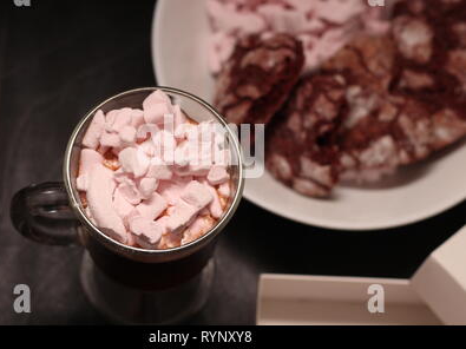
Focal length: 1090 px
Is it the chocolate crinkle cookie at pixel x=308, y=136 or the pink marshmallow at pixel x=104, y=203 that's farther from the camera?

The more distant is the chocolate crinkle cookie.

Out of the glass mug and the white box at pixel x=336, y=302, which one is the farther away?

The white box is the more distant one.

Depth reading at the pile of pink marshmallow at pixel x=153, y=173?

The pile of pink marshmallow at pixel x=153, y=173 sits about 48.1 centimetres away.

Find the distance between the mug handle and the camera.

About 53.6 centimetres from the camera.

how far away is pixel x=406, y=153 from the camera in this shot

Its depth is about 60.8 centimetres.

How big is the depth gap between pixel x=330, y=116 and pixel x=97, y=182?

Around 10.9 centimetres deeper.

